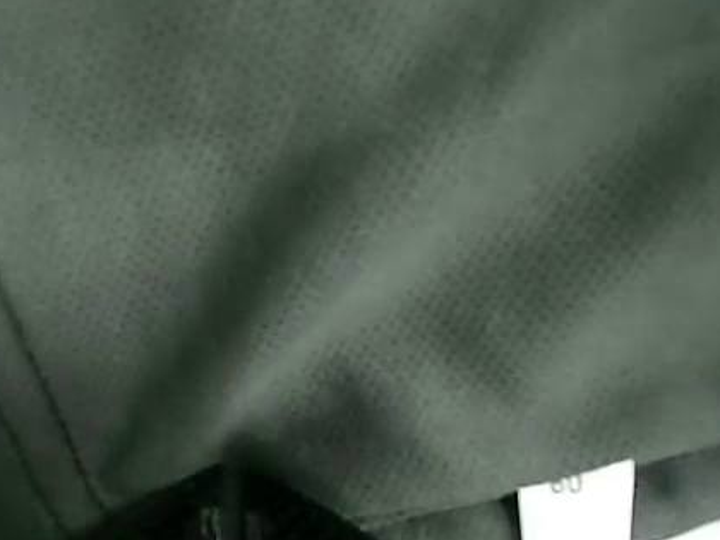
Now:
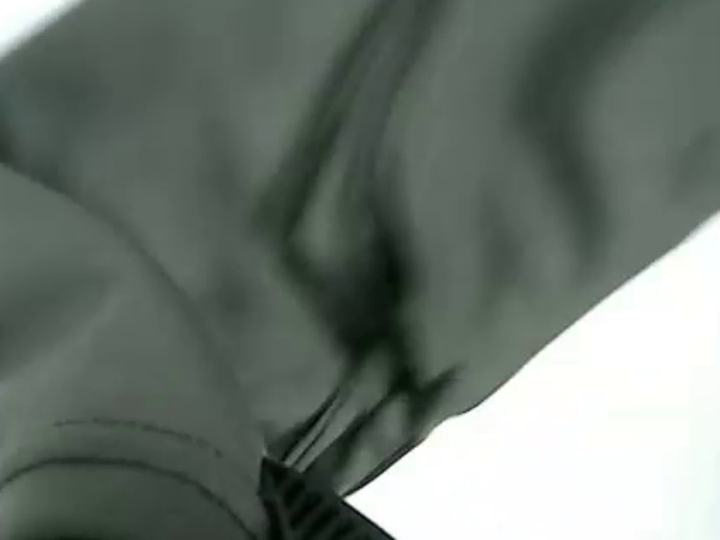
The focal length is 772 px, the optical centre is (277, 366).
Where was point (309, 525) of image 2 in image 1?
on the gripper
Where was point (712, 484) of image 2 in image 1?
out of view
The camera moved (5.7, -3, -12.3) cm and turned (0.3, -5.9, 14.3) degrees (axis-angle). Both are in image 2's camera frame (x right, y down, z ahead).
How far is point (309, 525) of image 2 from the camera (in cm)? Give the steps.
In image 1: it moves with the camera, so can't triangulate
Estimated depth ≈ 11.0 cm
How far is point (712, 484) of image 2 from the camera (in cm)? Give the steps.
In image 1: out of view, so can't triangulate
Estimated depth ≈ 24.2 cm
